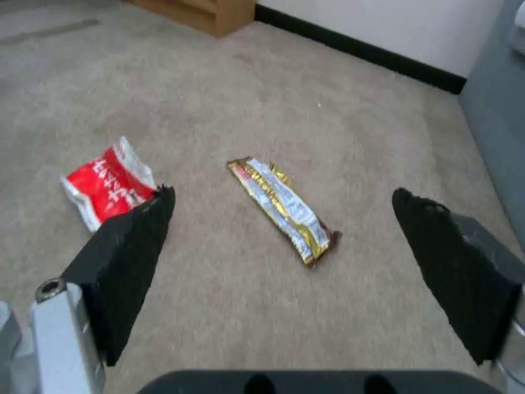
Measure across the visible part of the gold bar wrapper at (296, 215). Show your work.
True size ≈ 18.6 cm
Edge pixels: (250, 157), (324, 251)
Size in the image = √((324 - 250)² + (251 - 157)²) = 120 px
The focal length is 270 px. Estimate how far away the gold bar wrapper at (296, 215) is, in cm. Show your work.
Distance = focal length · true size / size in the image = 270 · 18.6 / 120 = 41.9 cm
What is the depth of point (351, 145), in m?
0.587
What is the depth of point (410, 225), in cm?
11.1
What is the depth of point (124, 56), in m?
0.673
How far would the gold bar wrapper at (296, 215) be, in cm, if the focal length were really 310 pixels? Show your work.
Distance = focal length · true size / size in the image = 310 · 18.6 / 120 = 48.0 cm
